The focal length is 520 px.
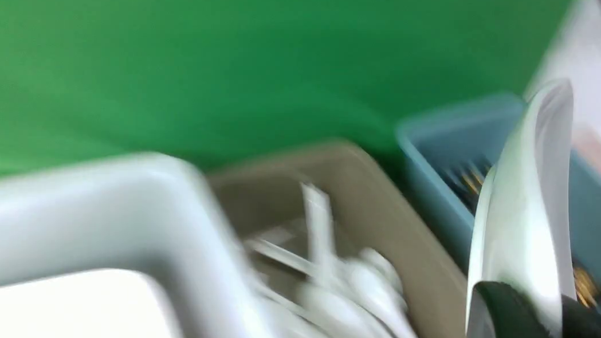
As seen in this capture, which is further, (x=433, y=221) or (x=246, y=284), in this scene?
(x=433, y=221)

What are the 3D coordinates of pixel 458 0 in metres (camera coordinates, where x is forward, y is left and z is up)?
(0.505, -0.153, 0.164)

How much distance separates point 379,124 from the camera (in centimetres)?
59.3

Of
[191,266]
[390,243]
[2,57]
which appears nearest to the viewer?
[2,57]

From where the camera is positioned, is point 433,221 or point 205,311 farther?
point 433,221

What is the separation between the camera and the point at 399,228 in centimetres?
54.2

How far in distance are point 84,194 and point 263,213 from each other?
0.697 ft

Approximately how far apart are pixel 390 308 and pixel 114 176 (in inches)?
11.47

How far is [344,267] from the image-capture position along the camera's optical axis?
54.0cm

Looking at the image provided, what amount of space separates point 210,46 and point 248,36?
0.104 ft

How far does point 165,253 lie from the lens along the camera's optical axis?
44.9 cm

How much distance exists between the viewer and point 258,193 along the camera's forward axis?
1.775 feet

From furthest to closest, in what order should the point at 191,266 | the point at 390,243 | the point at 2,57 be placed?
the point at 390,243 > the point at 191,266 > the point at 2,57

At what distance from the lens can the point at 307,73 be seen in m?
0.47

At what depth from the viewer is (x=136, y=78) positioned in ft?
1.28

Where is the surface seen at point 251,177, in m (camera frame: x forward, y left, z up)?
(0.518, 0.049, -0.009)

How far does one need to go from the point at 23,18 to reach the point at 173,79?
0.11 metres

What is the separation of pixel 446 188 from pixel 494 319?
494 millimetres

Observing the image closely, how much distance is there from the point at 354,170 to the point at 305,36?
0.602ft

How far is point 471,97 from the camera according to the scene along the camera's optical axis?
0.66 metres

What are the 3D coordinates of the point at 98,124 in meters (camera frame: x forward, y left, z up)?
(0.404, 0.153, 0.034)

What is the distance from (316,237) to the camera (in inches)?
21.64

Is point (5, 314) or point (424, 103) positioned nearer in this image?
point (5, 314)
